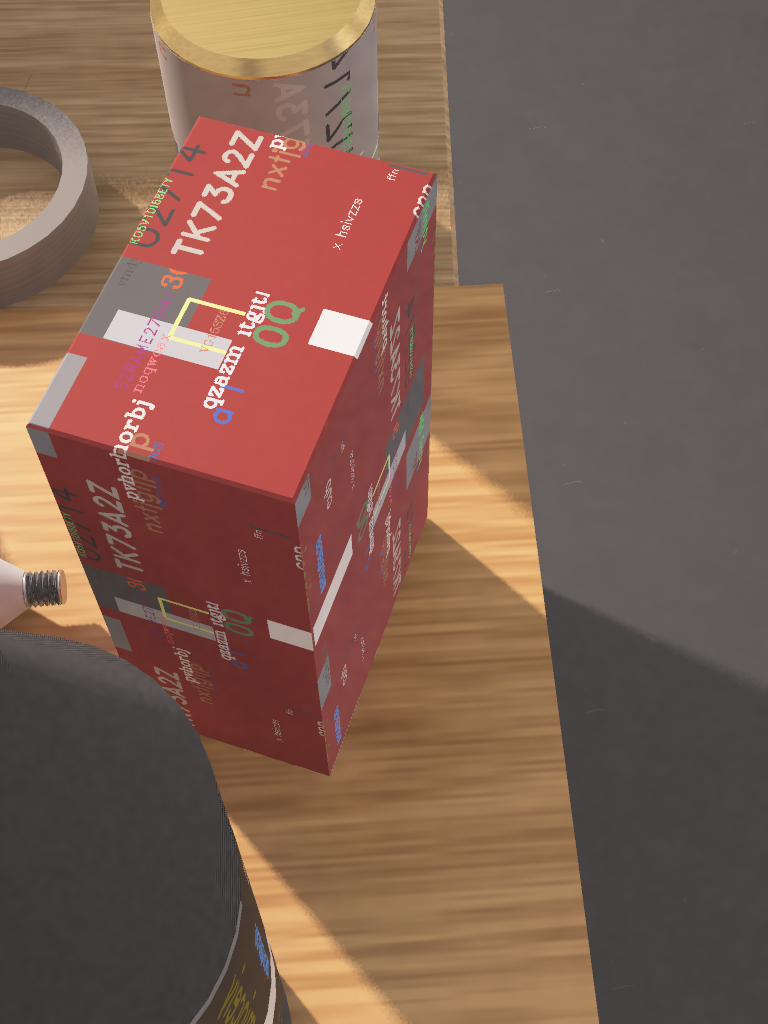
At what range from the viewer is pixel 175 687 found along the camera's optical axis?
41.9cm

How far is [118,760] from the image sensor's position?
8.63 inches

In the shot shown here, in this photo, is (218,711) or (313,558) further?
(218,711)

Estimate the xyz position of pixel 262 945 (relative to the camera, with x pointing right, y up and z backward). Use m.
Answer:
(-0.027, -0.096, -0.318)

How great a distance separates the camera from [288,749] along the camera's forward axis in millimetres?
433

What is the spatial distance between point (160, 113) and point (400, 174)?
0.275 meters

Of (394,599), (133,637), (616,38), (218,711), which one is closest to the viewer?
(133,637)

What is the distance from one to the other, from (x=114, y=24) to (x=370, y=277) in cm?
34.6

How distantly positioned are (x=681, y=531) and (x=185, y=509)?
3.985 ft

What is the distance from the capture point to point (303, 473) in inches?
11.93

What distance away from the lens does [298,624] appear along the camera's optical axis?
35.2 centimetres

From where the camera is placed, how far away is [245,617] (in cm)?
35.9

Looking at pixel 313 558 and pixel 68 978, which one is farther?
pixel 313 558

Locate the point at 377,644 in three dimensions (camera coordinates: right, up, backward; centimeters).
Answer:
(-0.2, -4.3, -46.0)

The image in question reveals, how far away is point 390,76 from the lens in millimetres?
599

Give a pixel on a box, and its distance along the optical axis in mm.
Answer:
[254, 432], 308 mm

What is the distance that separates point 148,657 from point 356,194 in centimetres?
14.6

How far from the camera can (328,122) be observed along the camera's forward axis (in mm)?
475
